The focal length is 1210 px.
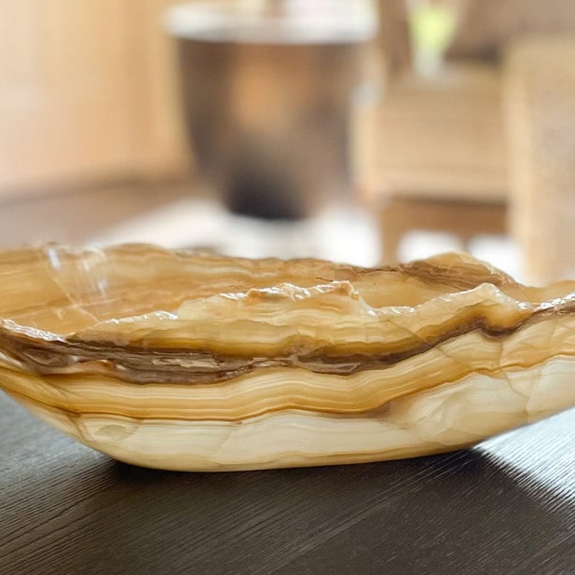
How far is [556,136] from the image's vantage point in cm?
165

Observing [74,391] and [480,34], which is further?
[480,34]

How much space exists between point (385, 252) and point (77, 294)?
121 cm

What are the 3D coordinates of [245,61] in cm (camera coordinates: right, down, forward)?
(-8, -44, 230)

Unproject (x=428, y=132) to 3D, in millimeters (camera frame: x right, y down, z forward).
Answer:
(214, -235, 1821)

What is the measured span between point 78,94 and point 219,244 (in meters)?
0.95

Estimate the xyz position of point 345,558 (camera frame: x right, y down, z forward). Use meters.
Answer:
(0.03, 0.12, 0.55)

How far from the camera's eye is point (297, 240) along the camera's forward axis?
112 inches

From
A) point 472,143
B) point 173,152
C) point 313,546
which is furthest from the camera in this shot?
point 173,152

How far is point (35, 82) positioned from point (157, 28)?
40cm

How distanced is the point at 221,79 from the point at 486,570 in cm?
189

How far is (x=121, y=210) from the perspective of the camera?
3121 millimetres

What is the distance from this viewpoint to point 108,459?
65cm

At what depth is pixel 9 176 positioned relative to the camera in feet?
10.9

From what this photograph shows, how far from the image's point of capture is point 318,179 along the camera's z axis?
96.1 inches

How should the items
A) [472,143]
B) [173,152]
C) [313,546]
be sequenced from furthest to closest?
1. [173,152]
2. [472,143]
3. [313,546]

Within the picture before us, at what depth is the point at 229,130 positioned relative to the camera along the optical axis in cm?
238

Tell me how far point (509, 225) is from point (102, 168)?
196 cm

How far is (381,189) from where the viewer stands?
6.17ft

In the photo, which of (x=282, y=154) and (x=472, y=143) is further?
(x=282, y=154)

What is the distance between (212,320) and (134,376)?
0.05m

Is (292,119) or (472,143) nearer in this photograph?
(472,143)

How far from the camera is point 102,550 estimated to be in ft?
1.83
